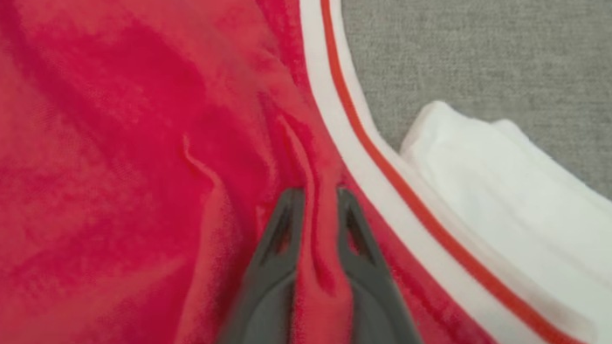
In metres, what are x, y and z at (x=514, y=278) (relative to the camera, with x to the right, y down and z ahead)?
(0.052, 0.026, 0.105)

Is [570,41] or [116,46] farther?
[570,41]

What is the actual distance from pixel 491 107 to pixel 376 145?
0.042 meters

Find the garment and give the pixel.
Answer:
(9, 141)

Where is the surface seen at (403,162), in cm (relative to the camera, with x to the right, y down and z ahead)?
(2.8, -0.3, 12.1)

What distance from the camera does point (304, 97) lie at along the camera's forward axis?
0.133 meters

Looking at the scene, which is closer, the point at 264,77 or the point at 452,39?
the point at 264,77

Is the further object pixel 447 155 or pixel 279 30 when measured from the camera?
pixel 279 30

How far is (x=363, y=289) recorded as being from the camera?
2.86 inches

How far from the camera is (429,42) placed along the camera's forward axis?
0.148 metres

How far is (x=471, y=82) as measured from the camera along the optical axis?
5.48 inches

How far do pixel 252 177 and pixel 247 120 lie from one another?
1.5 centimetres

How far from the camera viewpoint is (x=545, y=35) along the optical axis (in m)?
0.144

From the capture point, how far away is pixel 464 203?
0.117 m

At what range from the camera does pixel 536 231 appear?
0.114 meters

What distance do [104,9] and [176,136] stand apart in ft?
0.122

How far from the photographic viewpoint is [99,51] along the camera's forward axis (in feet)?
0.359
